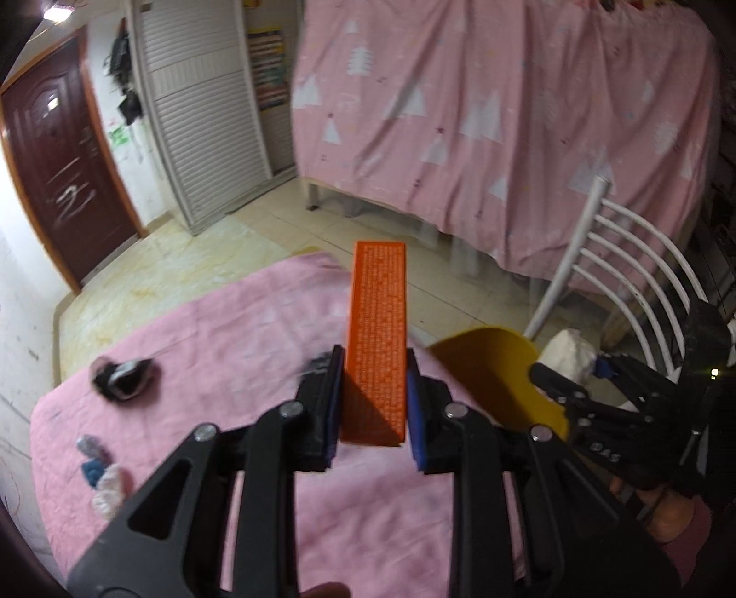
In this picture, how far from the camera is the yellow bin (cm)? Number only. 44.1
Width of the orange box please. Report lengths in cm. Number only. 2.3
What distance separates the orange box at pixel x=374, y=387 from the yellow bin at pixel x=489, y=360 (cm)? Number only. 40.1
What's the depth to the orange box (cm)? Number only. 10.0
